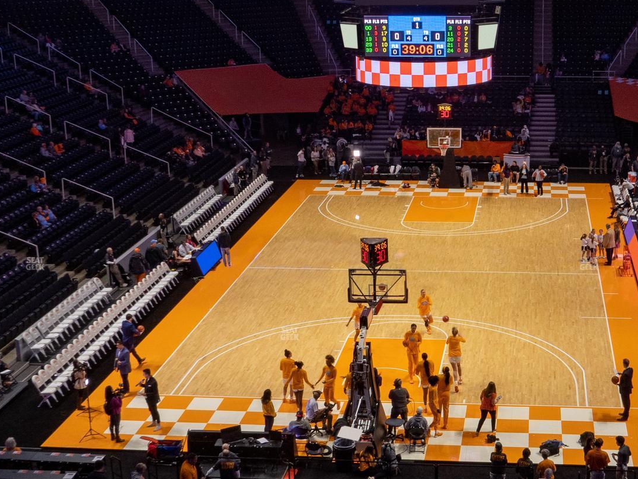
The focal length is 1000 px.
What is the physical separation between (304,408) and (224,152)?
71.6 feet

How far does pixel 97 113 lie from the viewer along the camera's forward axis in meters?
38.0

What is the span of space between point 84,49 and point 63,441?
26.3 metres

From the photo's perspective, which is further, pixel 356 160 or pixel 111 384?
pixel 356 160

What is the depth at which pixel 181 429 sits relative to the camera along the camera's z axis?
19.5m

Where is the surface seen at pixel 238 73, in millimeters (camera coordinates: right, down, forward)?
(-3466, -7243, 45029)

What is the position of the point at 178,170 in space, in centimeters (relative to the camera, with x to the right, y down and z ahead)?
(-500, -245, 3708)

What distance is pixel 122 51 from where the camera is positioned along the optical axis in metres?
43.8

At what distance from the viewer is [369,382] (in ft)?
61.6

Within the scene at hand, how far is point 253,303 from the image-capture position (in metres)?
26.6

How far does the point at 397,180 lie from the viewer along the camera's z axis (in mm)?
40431

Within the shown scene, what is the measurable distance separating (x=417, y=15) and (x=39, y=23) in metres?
25.0

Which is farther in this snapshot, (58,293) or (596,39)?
(596,39)

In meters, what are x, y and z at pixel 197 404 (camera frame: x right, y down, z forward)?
(-2.45, 3.36, 20.66)

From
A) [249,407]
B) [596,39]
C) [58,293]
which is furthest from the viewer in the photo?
[596,39]

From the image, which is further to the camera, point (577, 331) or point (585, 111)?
point (585, 111)

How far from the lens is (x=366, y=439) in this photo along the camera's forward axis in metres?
17.9

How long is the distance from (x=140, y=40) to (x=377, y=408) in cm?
3079

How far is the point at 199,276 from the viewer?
95.2 feet

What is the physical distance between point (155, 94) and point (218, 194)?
26.3 ft

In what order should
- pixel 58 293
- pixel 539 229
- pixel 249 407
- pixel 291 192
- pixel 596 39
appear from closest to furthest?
pixel 249 407 → pixel 58 293 → pixel 539 229 → pixel 291 192 → pixel 596 39

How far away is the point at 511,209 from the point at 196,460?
69.3ft

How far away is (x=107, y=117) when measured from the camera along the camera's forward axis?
3786 centimetres
